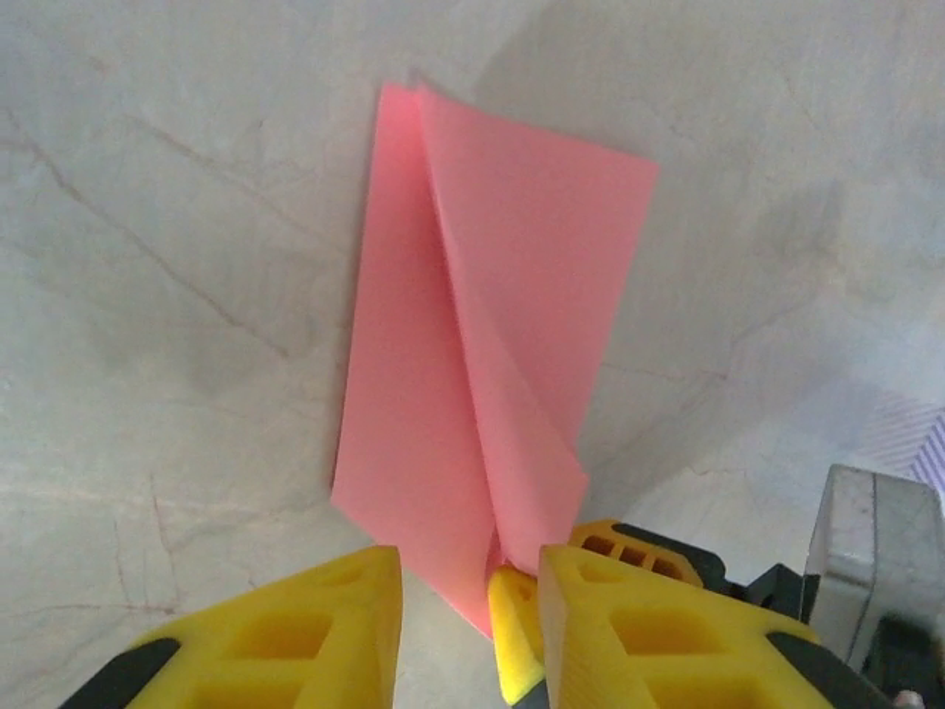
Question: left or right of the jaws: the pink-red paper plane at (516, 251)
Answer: Right

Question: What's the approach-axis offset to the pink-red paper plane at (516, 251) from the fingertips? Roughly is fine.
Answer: 9 centimeters

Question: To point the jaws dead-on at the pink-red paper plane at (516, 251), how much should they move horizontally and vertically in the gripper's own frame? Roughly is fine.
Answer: Right by 1 centimeter, then up by 3 centimeters

